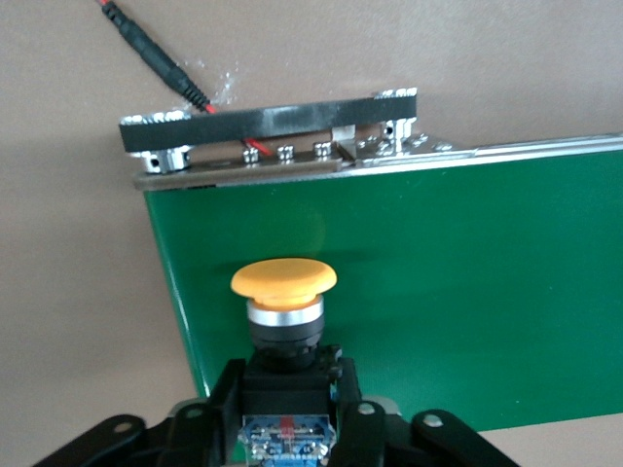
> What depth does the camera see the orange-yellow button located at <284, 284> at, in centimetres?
13.1
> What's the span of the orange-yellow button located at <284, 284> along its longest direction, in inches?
1.5
